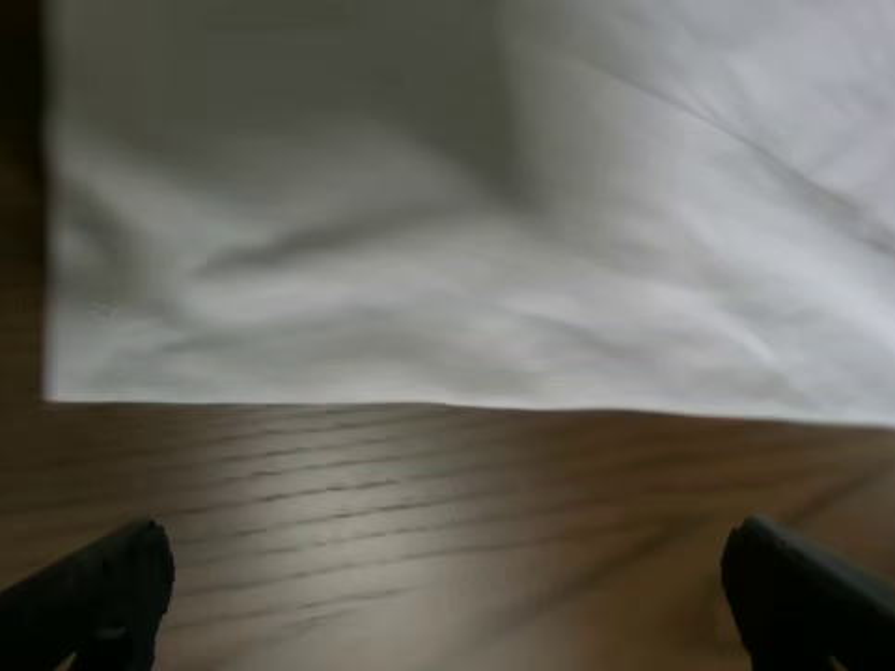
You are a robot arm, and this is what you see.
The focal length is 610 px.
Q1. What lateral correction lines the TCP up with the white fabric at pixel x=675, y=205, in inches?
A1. Right 2.4 in

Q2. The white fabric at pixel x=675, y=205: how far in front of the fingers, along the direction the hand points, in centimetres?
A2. Approximately 9.3 cm

